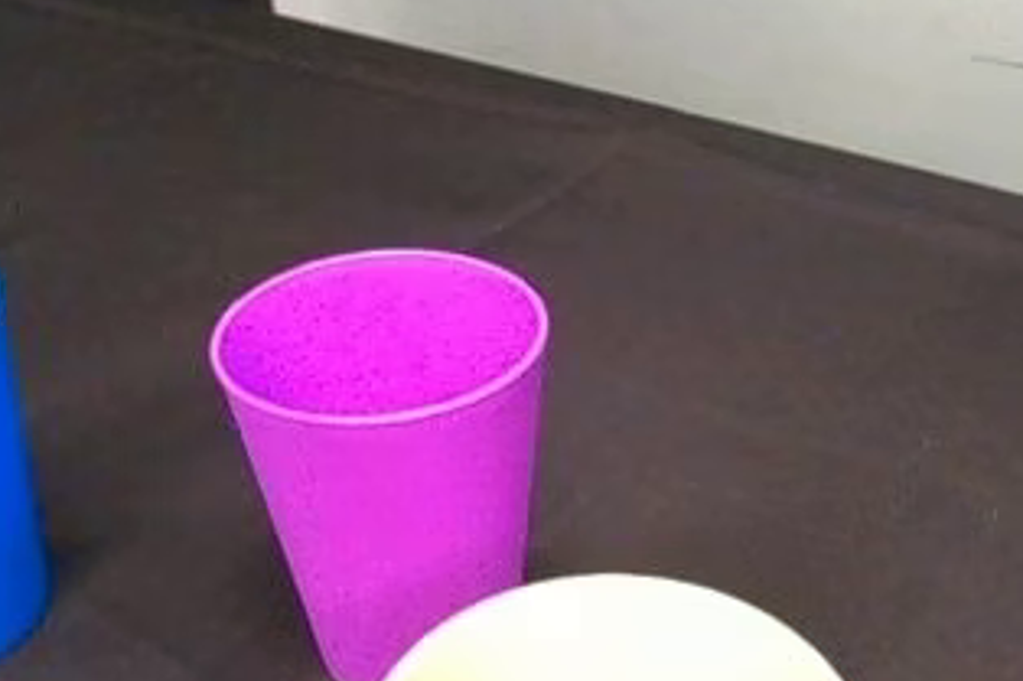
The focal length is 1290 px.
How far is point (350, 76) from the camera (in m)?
0.583
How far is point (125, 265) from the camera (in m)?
0.444
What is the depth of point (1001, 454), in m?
0.344
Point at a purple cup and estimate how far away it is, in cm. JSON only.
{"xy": [379, 376], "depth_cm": 28.1}
